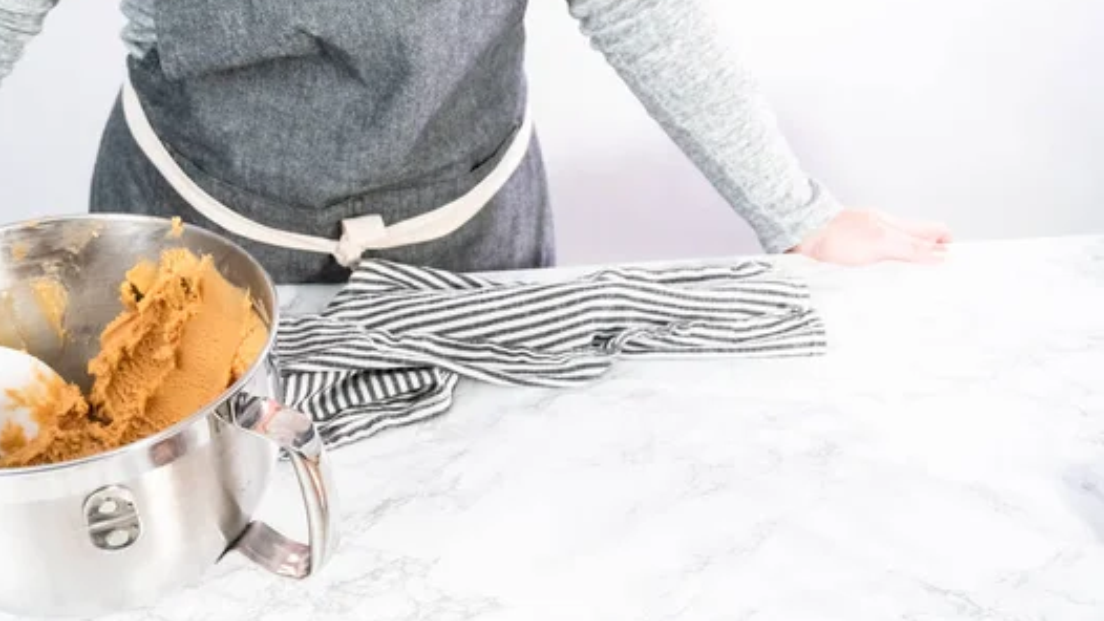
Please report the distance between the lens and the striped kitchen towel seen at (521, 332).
~1.40 meters
